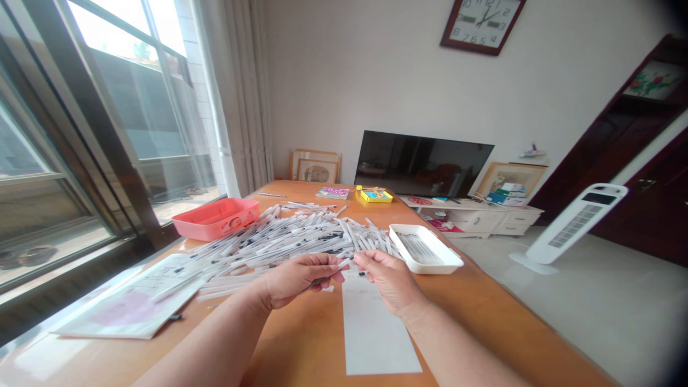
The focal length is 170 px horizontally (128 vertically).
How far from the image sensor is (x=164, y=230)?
0.88 meters

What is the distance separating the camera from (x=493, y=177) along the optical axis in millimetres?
2241

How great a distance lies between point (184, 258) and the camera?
0.40 meters

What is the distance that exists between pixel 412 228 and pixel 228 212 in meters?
0.65

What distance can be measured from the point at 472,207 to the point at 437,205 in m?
0.43

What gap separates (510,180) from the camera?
2346mm

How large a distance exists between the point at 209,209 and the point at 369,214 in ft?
1.92

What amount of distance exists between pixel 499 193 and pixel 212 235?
2.85 meters

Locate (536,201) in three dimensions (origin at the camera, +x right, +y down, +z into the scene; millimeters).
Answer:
(2585, 45, 2327)

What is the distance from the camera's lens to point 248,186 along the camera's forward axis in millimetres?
1203

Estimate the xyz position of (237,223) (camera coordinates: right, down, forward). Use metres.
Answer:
(-0.325, 0.100, 0.517)

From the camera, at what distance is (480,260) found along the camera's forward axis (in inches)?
69.57

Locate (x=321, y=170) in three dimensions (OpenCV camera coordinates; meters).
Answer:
(-0.256, -0.400, 1.811)

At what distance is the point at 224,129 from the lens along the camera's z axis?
0.95 meters

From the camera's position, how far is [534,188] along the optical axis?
2.31 metres

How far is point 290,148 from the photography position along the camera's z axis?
1724mm
